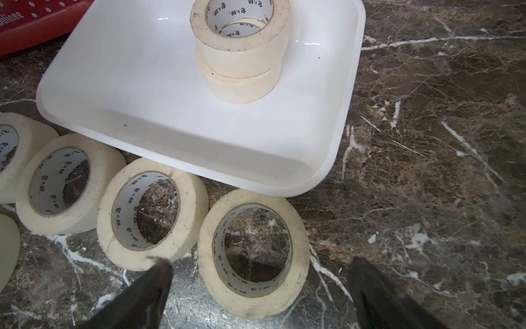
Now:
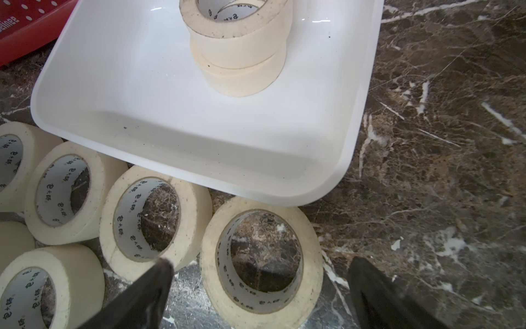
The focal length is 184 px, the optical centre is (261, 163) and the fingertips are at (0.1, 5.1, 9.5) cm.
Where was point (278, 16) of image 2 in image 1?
[277, 37]
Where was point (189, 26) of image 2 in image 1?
[199, 38]
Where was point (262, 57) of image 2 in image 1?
[261, 70]
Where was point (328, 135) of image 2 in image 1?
[315, 141]
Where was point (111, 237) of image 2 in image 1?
[108, 227]
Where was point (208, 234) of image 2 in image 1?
[205, 225]
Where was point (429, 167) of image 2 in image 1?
[400, 173]
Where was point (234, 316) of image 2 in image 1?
[228, 300]
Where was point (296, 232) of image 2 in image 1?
[287, 224]
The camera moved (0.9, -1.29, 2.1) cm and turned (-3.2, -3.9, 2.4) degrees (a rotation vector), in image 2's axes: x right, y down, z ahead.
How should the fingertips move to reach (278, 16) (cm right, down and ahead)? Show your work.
Same point in image 1: (277, 37)
Lens distortion: small
Corrected for the turn = (277, 37) rotated by (3.2, 3.9, -2.4) degrees = (285, 19)
Shift in x = 285 - 278 = 7 px, too small to triangulate
Depth by eye ≈ 17.0 cm
Right of the camera ≈ 1.5 cm
Down from the camera ≈ -12.6 cm
From the fingertips = (right, down, depth) - fingertips = (1.5, -12.6, 17.0) - (0.1, 5.1, 9.5) = (1.4, -17.7, 7.5) cm
Is that point where the fingertips would close? no
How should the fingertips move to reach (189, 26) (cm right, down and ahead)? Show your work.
Same point in image 1: (199, 38)
Lens distortion: small
Corrected for the turn = (199, 38) rotated by (3.2, 3.9, -2.4) degrees = (205, 28)
Shift in x = 205 - 189 = 16 px
Pixels from centre = 205 - 261 = -56 px
Depth = (focal length · move right - pixels from centre · move ahead) / shift = (184 · 0.9 - (-56) · 2.1) / 16 = (165.6 - (-117.6)) / 16 = 283.2 / 16 = 17.7 cm
Right of the camera ≈ -7.0 cm
Down from the camera ≈ -12.3 cm
From the fingertips = (right, down, depth) - fingertips = (-7.0, -12.3, 17.7) - (0.1, 5.1, 9.5) = (-7.1, -17.4, 8.2) cm
Is that point where the fingertips would close? no
